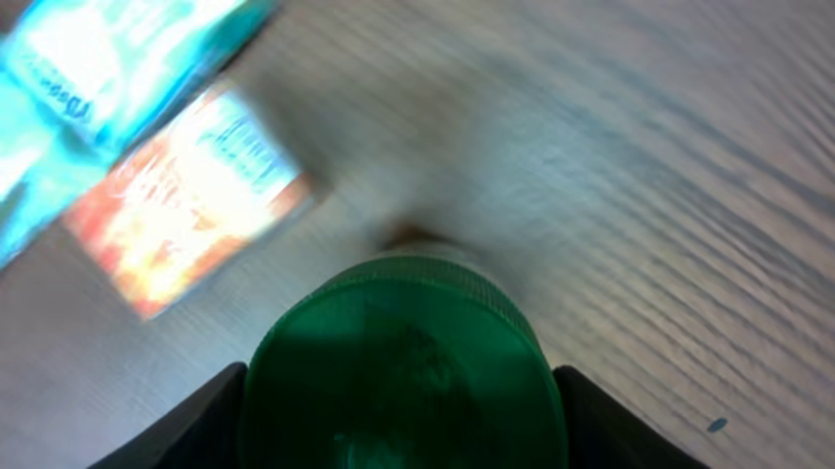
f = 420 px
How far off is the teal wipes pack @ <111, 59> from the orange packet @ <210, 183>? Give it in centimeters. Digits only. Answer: 5.0
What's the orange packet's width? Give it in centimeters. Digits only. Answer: 4.6
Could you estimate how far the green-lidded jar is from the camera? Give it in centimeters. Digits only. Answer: 7.8
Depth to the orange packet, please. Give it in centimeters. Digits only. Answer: 13.7
